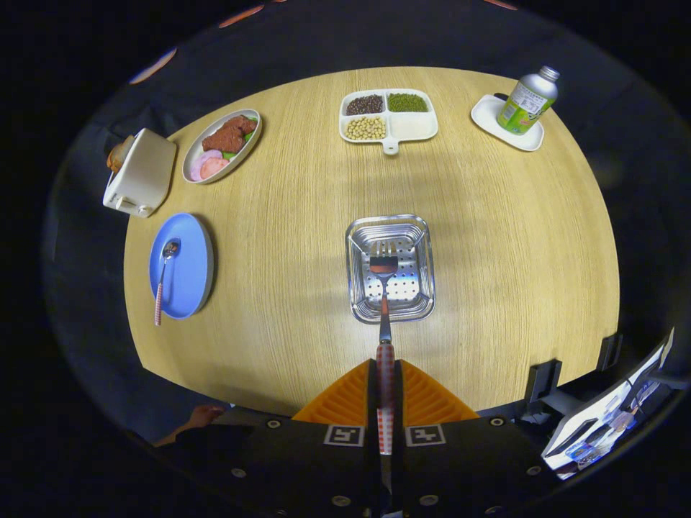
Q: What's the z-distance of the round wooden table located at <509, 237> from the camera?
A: 10.2 inches
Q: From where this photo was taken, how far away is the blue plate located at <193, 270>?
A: 14.2 inches
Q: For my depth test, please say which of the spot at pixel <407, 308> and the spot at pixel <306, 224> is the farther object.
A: the spot at pixel <306, 224>
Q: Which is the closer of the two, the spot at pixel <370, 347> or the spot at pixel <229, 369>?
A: the spot at pixel <370, 347>
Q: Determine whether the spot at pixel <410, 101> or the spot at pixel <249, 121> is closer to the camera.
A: the spot at pixel <410, 101>
